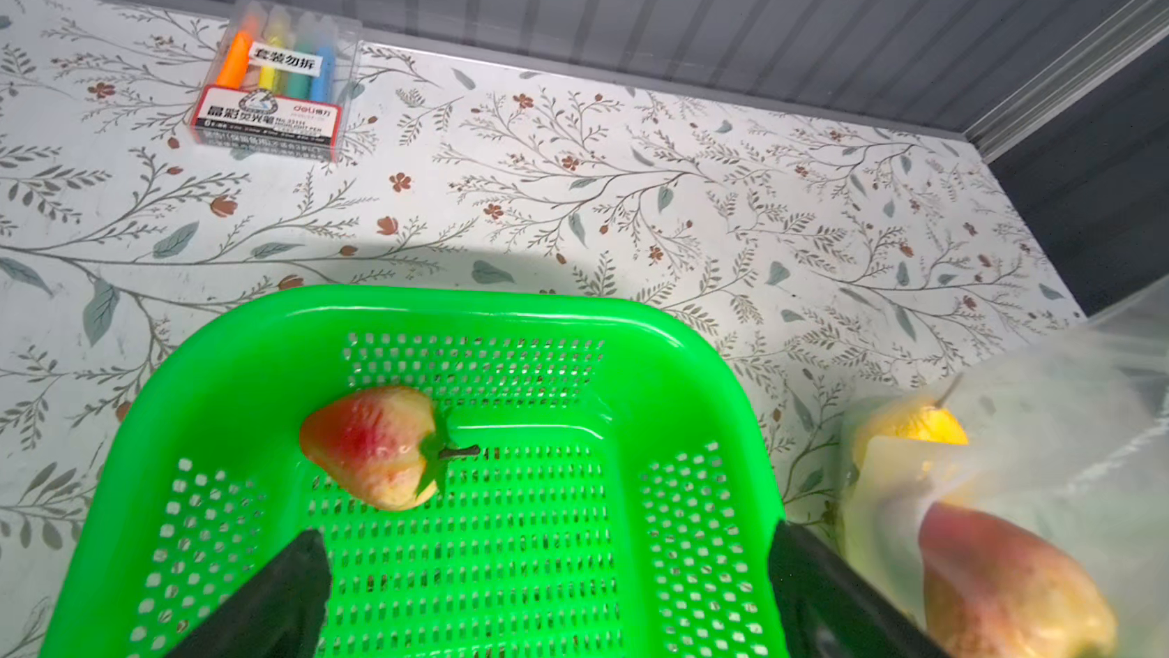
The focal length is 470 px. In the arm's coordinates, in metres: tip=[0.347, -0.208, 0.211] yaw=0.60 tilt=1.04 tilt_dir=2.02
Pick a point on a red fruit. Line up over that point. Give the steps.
Red fruit: pixel (362, 437)
Spot straight below the gripper: (456, 585)
Gap right in the image ≈ -0.054 m
Gap up in the image ≈ 0.053 m
Image right, in the arm's axes = (cos(yaw), sin(yaw)) = (cos(0.60), sin(0.60)) = (0.825, 0.565)
Image up, in the arm's axes = (-sin(yaw), cos(yaw)) = (-0.565, 0.825)
Move = gap right × image right + gap up × image up = -0.054 × (0.825, 0.565) + 0.053 × (-0.565, 0.825) = (-0.074, 0.013) m
Goal = tip + move = (0.347, -0.208) + (-0.074, 0.013) = (0.273, -0.195) m
Distance to move = √((-0.074)² + 0.013²) = 0.075 m
Lined up to begin with (within 0.02 m)? 0.075 ≥ 0.02, so no
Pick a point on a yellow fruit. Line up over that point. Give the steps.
Yellow fruit: pixel (924, 423)
Spot straight below the gripper: (456, 585)
Gap right in the image ≈ 0.217 m
Gap up in the image ≈ 0.062 m
Image right, in the arm's axes = (cos(yaw), sin(yaw)) = (cos(0.60), sin(0.60)) = (0.825, 0.565)
Image up, in the arm's axes = (-sin(yaw), cos(yaw)) = (-0.565, 0.825)
Move = gap right × image right + gap up × image up = 0.217 × (0.825, 0.565) + 0.062 × (-0.565, 0.825) = (0.144, 0.174) m
Goal = tip + move = (0.347, -0.208) + (0.144, 0.174) = (0.491, -0.034) m
Distance to move = √(0.144² + 0.174²) = 0.226 m
Lined up to begin with (within 0.02 m)? 0.226 ≥ 0.02, so no
